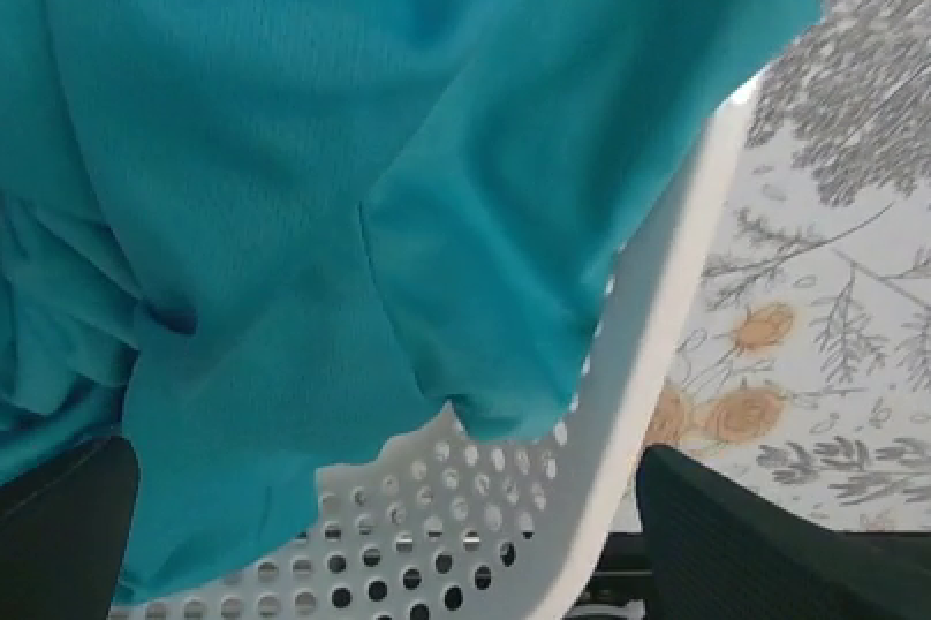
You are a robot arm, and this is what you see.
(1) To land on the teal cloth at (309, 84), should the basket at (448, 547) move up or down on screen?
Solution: up
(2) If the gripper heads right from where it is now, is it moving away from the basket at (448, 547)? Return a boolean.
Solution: false
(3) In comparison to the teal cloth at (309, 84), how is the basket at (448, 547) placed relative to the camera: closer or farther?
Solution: farther
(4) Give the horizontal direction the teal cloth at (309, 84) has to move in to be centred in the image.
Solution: right
